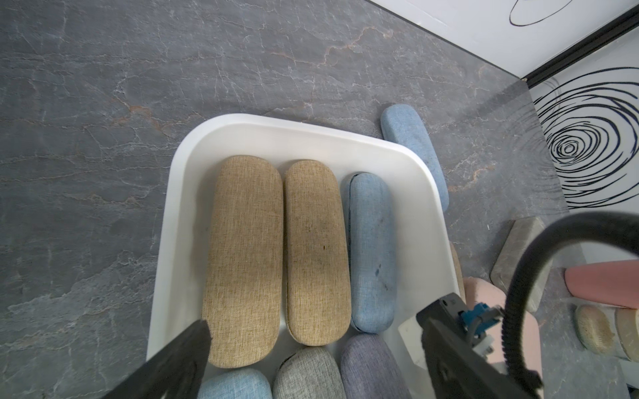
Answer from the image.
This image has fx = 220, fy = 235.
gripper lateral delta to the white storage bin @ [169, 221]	left by 9.1 cm
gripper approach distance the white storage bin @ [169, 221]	5.4 cm
